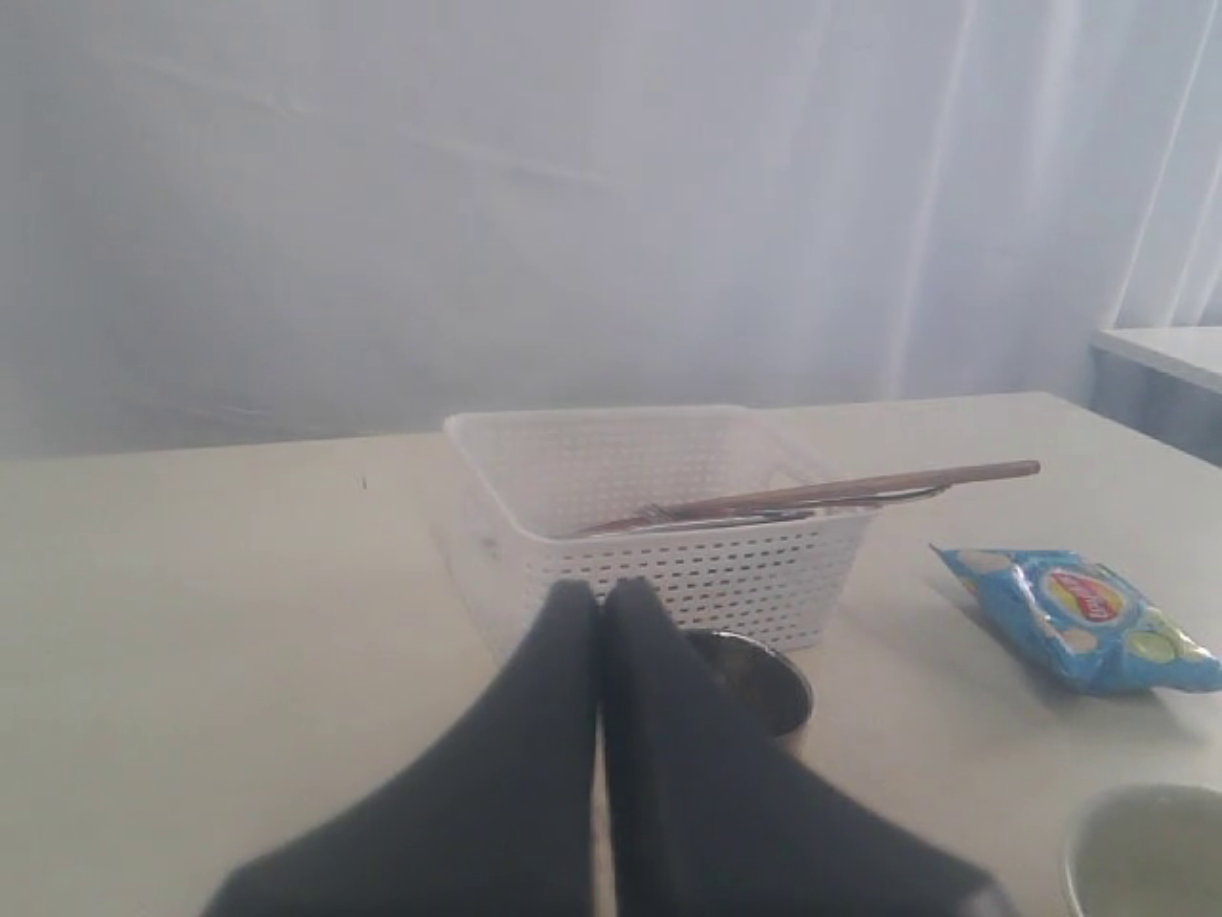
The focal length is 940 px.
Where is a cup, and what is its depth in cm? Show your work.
Pixel: (764, 679)
Opposite edges: (717, 631), (806, 723)
Size in pixels = sqrt((806 - 717)^2 + (723 - 631)^2) = 128 px
Actual size: about 5.3 cm
Depth = focal length * actual size / size in pixels = 940 * 5.3 / 128 = 38.9 cm
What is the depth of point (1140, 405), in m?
1.44
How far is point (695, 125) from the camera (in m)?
0.91
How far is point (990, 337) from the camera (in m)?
1.24
